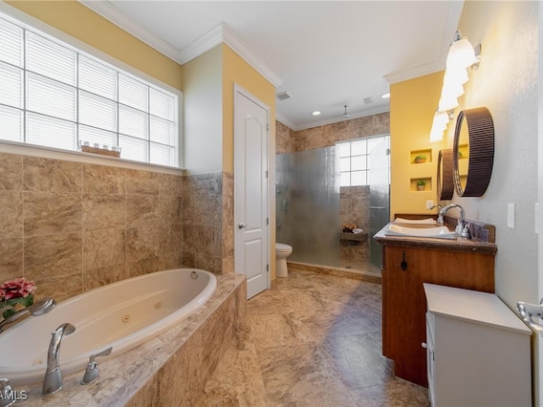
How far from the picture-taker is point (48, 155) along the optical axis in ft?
4.88

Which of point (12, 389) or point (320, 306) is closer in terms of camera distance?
point (12, 389)

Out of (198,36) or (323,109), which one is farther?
(323,109)

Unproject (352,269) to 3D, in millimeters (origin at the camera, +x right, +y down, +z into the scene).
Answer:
(1214, 1001, 3309)

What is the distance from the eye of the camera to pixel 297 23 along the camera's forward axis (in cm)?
203

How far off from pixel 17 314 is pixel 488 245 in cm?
246

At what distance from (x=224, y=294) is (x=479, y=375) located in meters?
1.43

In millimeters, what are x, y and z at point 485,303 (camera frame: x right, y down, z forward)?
(992, 465, 1033)

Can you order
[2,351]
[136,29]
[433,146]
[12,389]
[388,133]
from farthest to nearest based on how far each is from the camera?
1. [388,133]
2. [433,146]
3. [136,29]
4. [2,351]
5. [12,389]

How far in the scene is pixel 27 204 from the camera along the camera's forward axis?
139 cm

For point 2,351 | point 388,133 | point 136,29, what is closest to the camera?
point 2,351

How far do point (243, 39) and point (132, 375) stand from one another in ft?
9.03

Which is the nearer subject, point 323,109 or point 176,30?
point 176,30

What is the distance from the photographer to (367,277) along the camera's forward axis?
3.09 meters

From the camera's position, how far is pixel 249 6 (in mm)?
1861

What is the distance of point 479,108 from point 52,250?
293 cm

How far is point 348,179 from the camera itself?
13.4ft

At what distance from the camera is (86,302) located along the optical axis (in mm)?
1563

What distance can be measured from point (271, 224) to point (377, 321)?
153 centimetres

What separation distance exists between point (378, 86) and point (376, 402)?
343 centimetres

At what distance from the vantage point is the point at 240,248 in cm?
236

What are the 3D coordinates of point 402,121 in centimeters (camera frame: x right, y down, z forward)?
(162, -101, 273)

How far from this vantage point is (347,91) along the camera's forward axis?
3.21 metres
